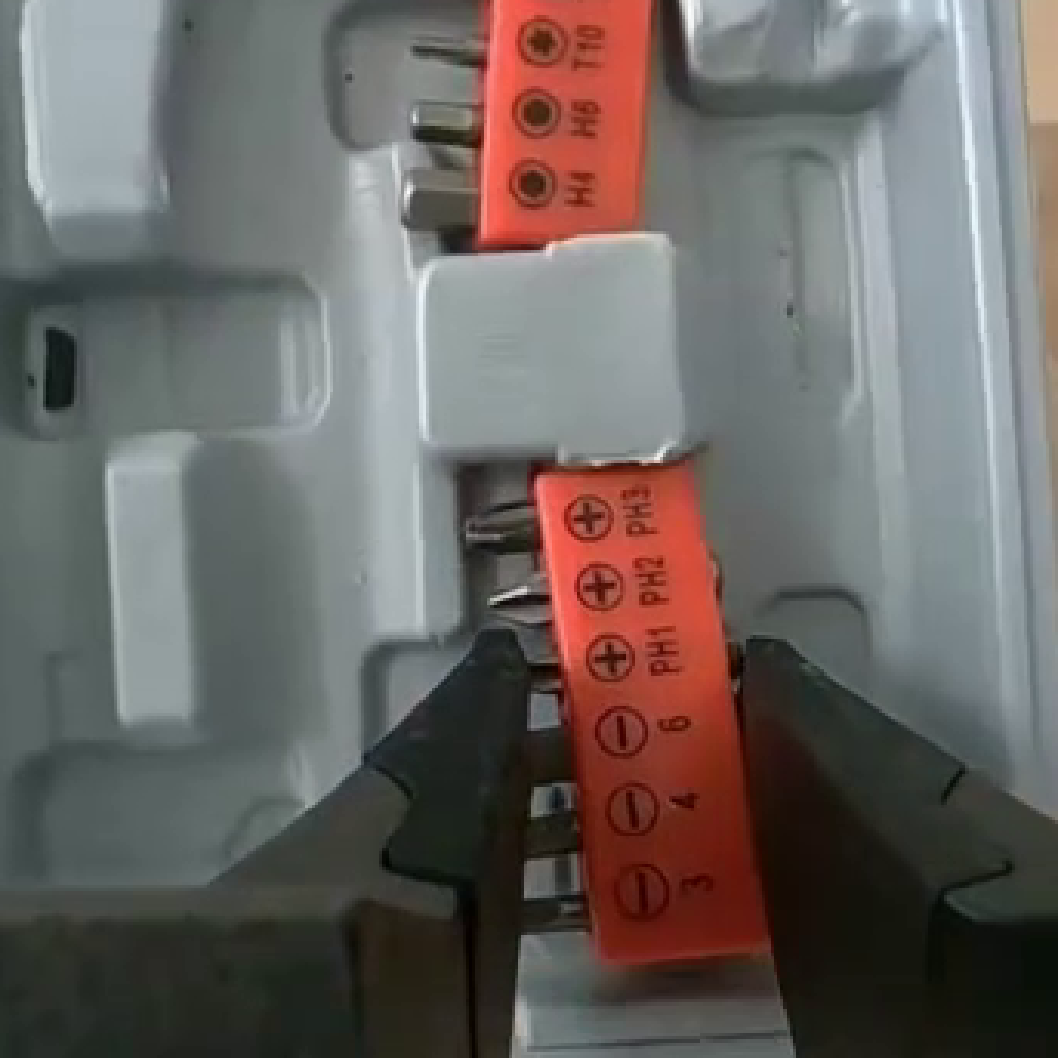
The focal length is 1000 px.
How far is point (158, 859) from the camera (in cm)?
11.4
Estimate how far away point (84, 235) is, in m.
0.103
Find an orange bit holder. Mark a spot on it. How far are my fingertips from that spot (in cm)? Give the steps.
Where the fingertips would meet: pixel (628, 687), depth: about 11.0 cm
Orange bit holder: pixel (640, 630), depth: about 9.1 cm
Forward = object depth - fingertip depth = 9.1 - 11.0 = -1.9 cm
Right of the fingertips: about -0.1 cm
Down from the fingertips: about -0.8 cm
Straight-line distance = sqrt(forward^2 + right^2 + down^2) = sqrt((-1.9)^2 + (-0.1)^2 + (-0.8)^2) = 2.1 cm
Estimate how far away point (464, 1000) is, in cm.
6.2
